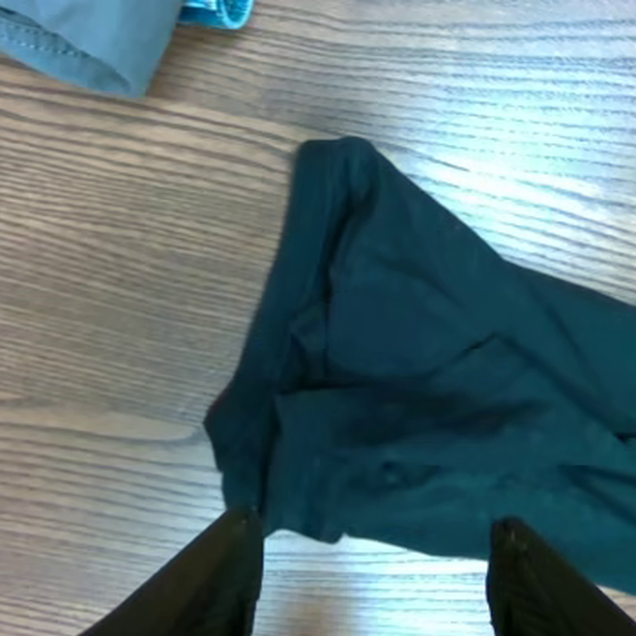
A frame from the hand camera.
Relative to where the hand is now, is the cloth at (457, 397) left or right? right
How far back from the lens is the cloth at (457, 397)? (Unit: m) about 0.303m
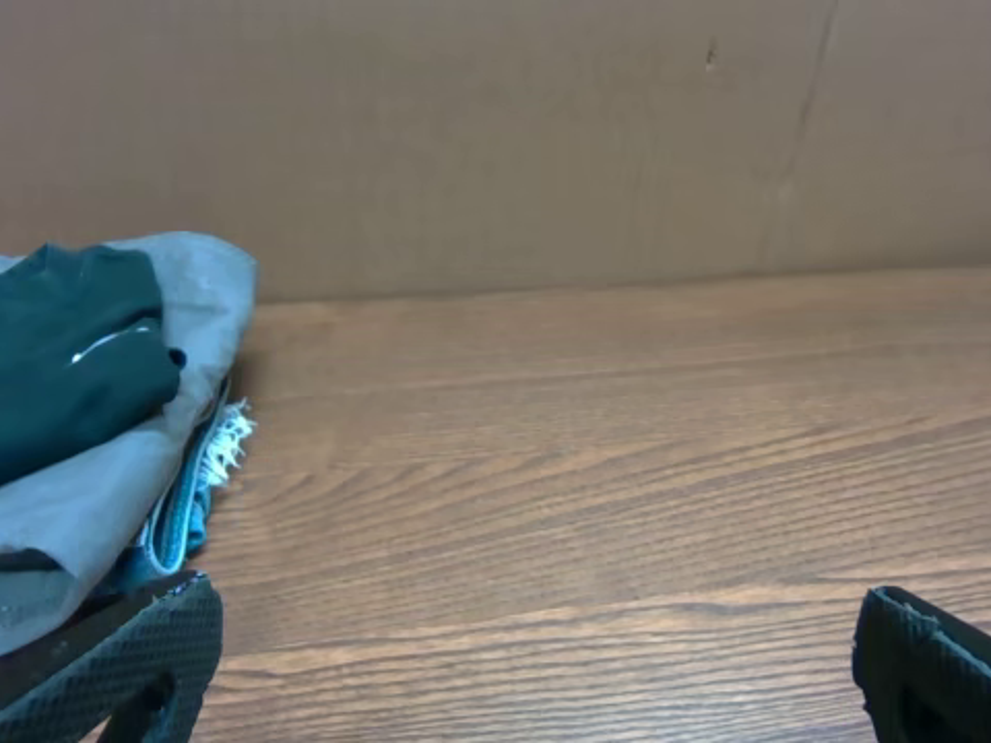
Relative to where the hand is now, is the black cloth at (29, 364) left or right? left
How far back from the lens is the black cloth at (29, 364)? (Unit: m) about 0.289m
